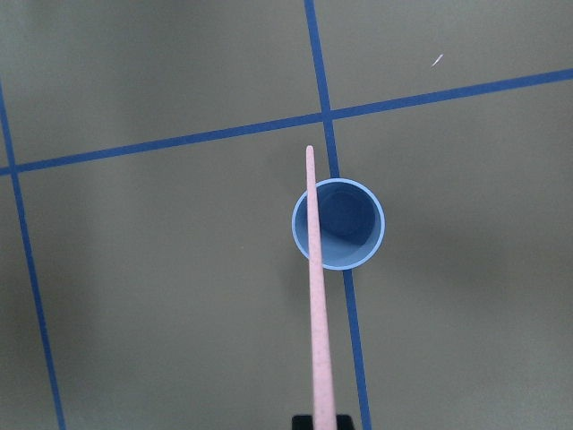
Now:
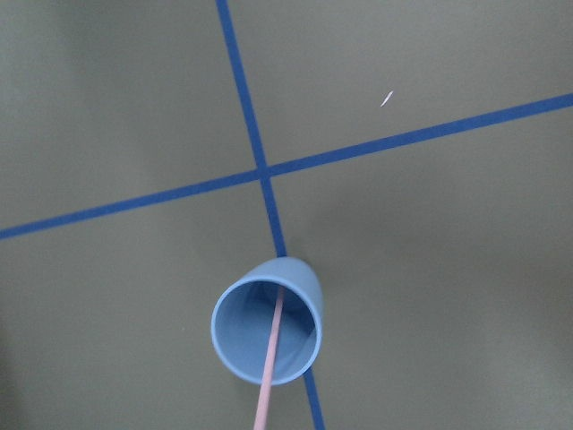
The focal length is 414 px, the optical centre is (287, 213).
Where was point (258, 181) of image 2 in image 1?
[322, 122]
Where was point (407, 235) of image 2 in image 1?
[444, 175]
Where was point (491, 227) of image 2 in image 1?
[515, 172]
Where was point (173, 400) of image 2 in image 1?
[226, 312]
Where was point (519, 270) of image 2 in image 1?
[535, 209]
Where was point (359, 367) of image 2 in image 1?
[393, 288]
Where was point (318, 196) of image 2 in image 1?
[371, 138]
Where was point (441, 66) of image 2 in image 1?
[484, 37]
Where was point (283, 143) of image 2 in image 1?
[346, 92]
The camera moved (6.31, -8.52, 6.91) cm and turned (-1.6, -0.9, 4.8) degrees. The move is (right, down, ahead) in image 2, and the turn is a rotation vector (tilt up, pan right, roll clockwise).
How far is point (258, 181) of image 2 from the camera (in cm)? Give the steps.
In image 1: (322, 122)
Lens distortion: small
Without the rotation = (322, 122) rotated by (1.6, 0.9, -4.8) degrees = (321, 107)
Disparity in y = 107 - 181 = -74 px
Pixels from centre = 107 - 213 = -106 px
Depth = (focal length · move down - pixels from centre · move ahead) / disparity = (414 · (-8.52) - (-106) · 6.91) / (-74) = (-3527.28 - (-732.46)) / (-74) = -2794.82 / (-74) = 37.8 cm
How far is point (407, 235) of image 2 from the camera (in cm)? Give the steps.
In image 1: (444, 175)
Lens distortion: small
Without the rotation = (444, 175) rotated by (1.6, 0.9, -4.8) degrees = (448, 150)
Disparity in y = 150 - 235 = -85 px
Pixels from centre = 150 - 213 = -63 px
Depth = (focal length · move down - pixels from centre · move ahead) / disparity = (414 · (-8.52) - (-63) · 6.91) / (-85) = (-3527.28 - (-435.33)) / (-85) = -3091.95 / (-85) = 36.4 cm
